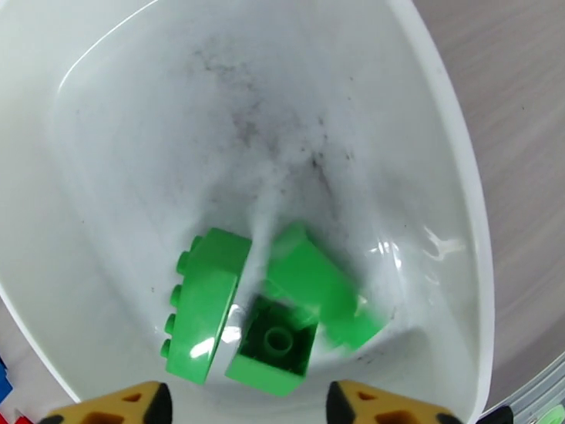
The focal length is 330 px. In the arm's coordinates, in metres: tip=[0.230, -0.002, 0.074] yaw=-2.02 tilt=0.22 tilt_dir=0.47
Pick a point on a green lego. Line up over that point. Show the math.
Green lego: pixel (213, 266)
Spot straight below the gripper: (282, 304)
Offset right in the image ≈ -0.023 m
Offset up in the image ≈ 0.028 m
Image right, in the arm's axes = (cos(yaw), sin(yaw)) = (cos(-2.02), sin(-2.02)) = (-0.434, -0.901)
Image up, in the arm's axes = (-sin(yaw), cos(yaw)) = (0.901, -0.434)
Move = offset right × image right + offset up × image up = -0.023 × (-0.434, -0.901) + 0.028 × (0.901, -0.434) = (0.035, 0.009) m
Target = tip + move = (0.230, -0.002) + (0.035, 0.009) = (0.265, 0.007) m
Length of the move = √(0.035² + 0.009²) = 0.036 m
Lined up to begin with (within 0.02 m)? 0.036 ≥ 0.02, so no
